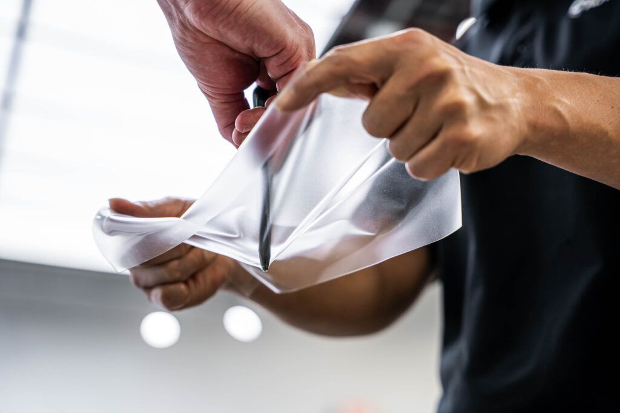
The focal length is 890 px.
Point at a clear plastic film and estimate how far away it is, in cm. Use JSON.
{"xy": [299, 204], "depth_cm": 62.2}
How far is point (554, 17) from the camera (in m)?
0.865
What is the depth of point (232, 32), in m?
0.641
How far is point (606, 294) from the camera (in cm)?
72.9
